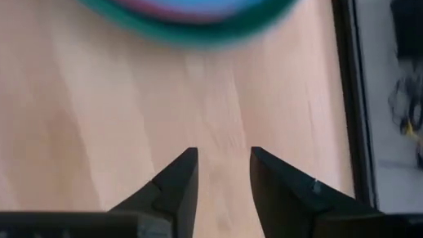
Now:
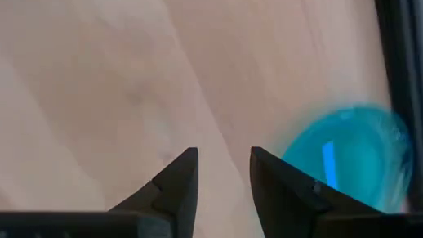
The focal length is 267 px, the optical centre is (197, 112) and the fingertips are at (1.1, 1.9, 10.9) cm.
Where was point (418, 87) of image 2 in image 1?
[371, 184]
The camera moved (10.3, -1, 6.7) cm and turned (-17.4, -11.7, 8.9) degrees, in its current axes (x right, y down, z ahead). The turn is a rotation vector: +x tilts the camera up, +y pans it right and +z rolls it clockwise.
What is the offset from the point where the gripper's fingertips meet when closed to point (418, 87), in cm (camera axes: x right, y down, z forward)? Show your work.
Match in image 1: (371, 184)
Lens distortion: small
Corrected for the turn = (371, 184) rotated by (17.4, 11.7, -8.9) degrees = (461, 70)
Disparity in x = 461 − 418 = 43 px
Pixels from centre = 461 − 197 = 264 px
Depth = (focal length × move right − pixels from centre × move ahead) / disparity = (267 × 10.3 − 264 × 6.7) / 43 = (2750.1 − 1768.8) / 43 = 981.3 / 43 = 22.8 cm
Right of the camera ≈ 19.2 cm
Down from the camera ≈ -2.2 cm
Offset = (right, down, depth) − fingertips = (19.2, -2.2, 22.8) − (1.1, 1.9, 10.9) = (18.1, -4.1, 11.9) cm
Between the fingers? no
